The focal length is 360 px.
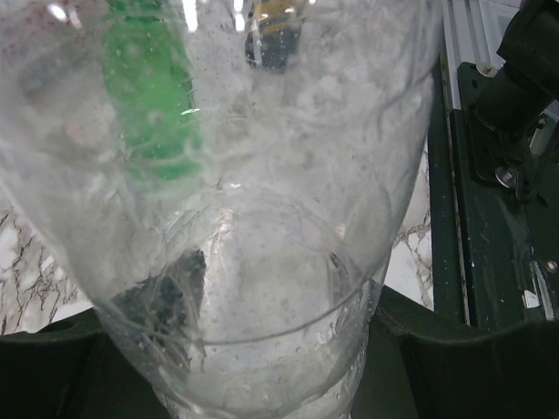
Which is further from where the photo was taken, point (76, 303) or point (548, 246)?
point (548, 246)

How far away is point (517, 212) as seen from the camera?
352mm

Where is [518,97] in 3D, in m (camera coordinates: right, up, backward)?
(0.245, 0.115, -0.361)

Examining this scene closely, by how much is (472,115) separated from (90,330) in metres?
0.448

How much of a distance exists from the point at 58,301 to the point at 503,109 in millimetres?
450

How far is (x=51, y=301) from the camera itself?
0.246m

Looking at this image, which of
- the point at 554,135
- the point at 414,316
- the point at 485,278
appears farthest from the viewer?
the point at 554,135

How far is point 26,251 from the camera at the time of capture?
262 millimetres

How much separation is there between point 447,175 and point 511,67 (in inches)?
4.87

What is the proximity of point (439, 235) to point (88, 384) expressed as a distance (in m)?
0.324

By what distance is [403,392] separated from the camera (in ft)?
0.202

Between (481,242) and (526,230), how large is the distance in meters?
0.053

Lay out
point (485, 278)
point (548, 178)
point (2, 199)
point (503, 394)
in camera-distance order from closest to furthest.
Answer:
point (503, 394) < point (2, 199) < point (485, 278) < point (548, 178)

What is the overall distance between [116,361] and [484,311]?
30.8cm

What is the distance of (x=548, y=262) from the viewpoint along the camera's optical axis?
0.323 meters

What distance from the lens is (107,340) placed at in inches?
2.75

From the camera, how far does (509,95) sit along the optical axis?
1.203 ft

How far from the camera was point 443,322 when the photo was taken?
0.258ft

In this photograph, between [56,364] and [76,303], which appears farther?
[76,303]

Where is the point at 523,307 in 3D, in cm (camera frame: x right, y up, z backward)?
(20.9, -8.4, -30.0)

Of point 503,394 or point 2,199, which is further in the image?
point 2,199

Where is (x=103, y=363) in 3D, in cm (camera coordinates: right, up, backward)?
(-3.3, -2.9, -6.6)

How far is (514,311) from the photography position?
0.975 ft
